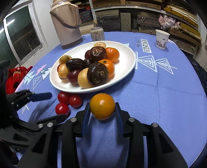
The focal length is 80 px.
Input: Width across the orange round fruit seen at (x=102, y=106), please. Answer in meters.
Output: 0.036 meters
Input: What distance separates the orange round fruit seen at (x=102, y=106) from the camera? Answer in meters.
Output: 0.098 meters
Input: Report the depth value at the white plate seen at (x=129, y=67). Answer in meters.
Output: 0.168 meters
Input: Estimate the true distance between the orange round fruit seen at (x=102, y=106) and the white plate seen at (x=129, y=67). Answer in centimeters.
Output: 11.5 centimeters
